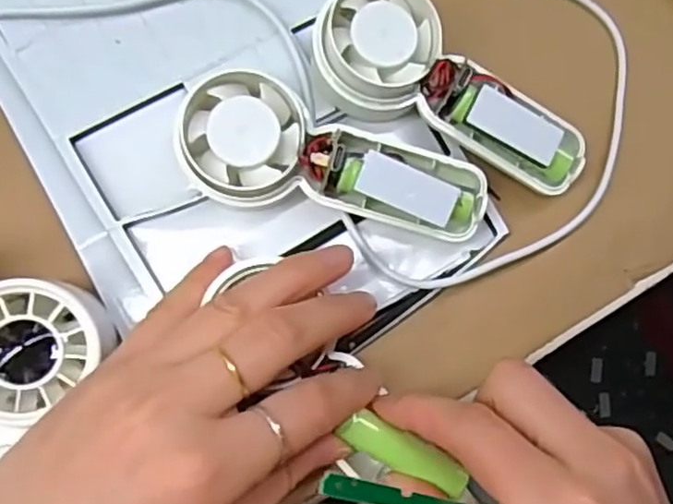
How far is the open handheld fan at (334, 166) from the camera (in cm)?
25.3
